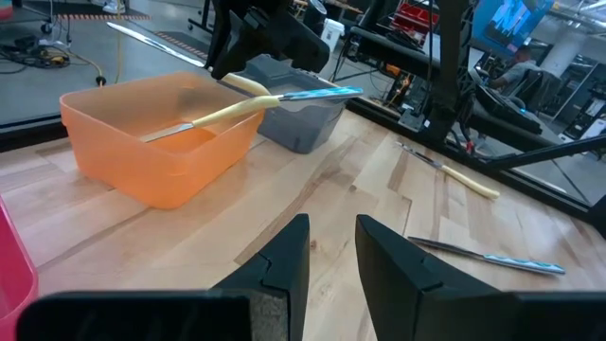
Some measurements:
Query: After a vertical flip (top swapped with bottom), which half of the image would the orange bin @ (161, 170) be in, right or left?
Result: left
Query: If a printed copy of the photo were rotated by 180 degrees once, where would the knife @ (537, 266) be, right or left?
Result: left
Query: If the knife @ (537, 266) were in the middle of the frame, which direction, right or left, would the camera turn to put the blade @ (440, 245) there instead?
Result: left
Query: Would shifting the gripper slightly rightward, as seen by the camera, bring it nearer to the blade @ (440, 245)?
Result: yes
